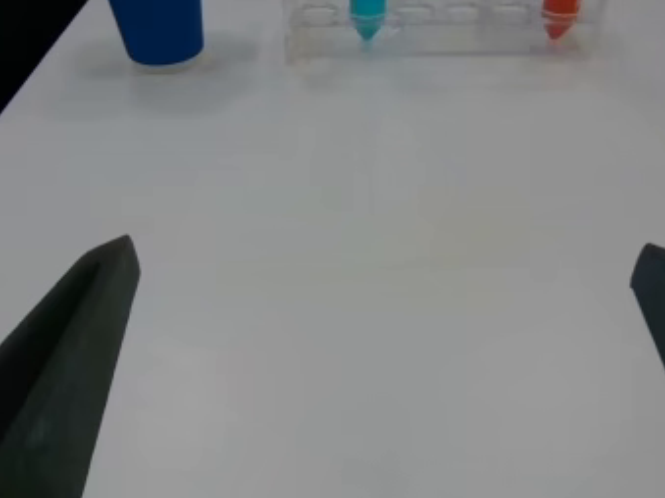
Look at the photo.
true distance the point at (134, 230) to the point at (373, 253) (metres): 0.132
which farther the point at (609, 400) or the point at (134, 230): point at (134, 230)
the point at (85, 16) distance from viewpoint (metres): 0.567
